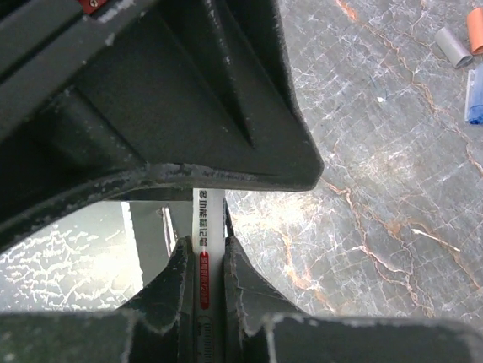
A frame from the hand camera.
remaining end effector advance to the translucent blue cap at (479,88): 14.5 centimeters
